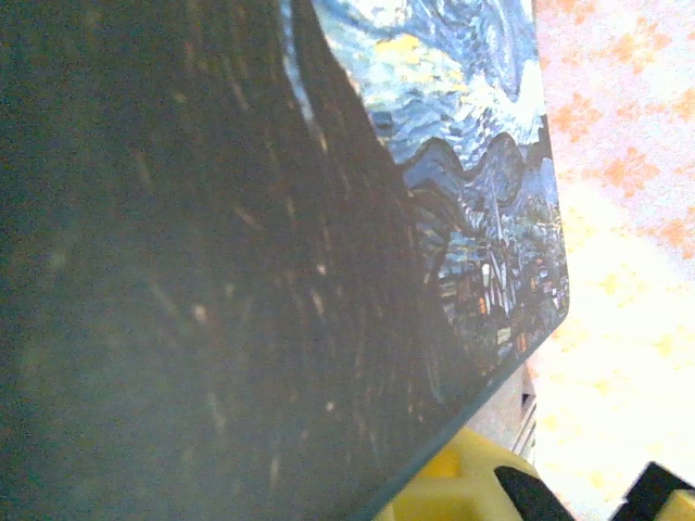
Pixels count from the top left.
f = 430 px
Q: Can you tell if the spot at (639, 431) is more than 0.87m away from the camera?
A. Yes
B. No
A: B.
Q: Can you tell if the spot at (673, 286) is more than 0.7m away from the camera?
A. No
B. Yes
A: A.
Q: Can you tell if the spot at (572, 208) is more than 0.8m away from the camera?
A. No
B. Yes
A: A.
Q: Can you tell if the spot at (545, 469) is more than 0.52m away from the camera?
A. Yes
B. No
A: A.
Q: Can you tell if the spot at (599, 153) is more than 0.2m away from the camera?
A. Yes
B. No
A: A.
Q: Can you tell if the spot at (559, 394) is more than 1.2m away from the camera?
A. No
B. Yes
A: A.
